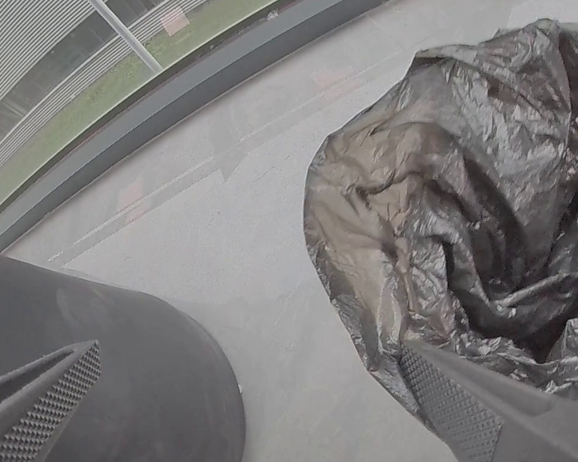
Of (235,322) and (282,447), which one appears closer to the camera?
(282,447)

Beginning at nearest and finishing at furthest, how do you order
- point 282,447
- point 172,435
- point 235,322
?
point 172,435 → point 282,447 → point 235,322

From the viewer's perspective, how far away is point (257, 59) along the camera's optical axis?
18.97 inches

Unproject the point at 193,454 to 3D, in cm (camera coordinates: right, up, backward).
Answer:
(-7.2, -18.6, -22.3)

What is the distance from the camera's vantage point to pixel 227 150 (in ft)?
1.547

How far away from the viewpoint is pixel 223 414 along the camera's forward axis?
0.286m

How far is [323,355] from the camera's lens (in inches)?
13.39

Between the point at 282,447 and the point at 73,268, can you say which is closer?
the point at 282,447

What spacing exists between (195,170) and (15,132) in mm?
402

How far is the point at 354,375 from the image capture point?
1.065 ft

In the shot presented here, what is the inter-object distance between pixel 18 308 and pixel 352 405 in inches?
12.40

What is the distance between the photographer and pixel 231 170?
1.503 feet

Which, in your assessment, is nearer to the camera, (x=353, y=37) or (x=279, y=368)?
(x=279, y=368)

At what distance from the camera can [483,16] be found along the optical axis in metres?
0.408

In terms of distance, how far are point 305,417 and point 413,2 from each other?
0.648 meters

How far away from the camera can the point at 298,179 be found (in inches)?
16.84

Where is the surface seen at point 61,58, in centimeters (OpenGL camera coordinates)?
(-38.5, 28.9, -39.7)

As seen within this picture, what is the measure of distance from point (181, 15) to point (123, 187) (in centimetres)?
32.6

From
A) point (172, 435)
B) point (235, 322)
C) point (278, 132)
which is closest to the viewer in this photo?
point (172, 435)

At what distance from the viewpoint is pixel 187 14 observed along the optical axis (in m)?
0.438

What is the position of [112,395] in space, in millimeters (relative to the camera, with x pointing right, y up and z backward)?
(-112, -113, -177)

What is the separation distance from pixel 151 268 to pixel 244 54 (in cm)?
38.1

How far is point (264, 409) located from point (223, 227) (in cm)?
23.8
